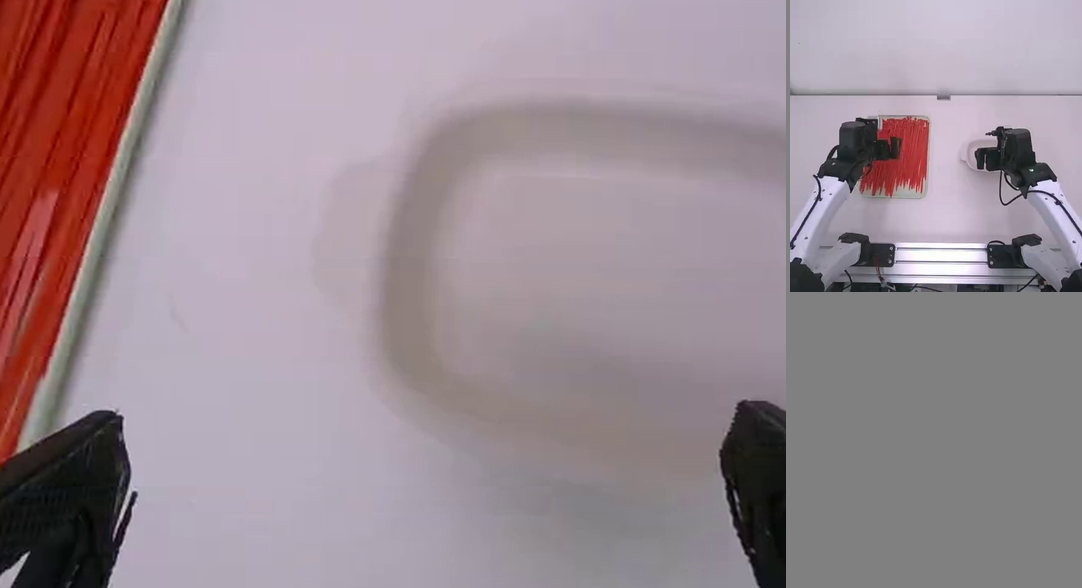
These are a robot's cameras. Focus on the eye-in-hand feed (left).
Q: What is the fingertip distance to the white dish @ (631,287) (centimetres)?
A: The fingertips are 18.7cm from the white dish @ (631,287).
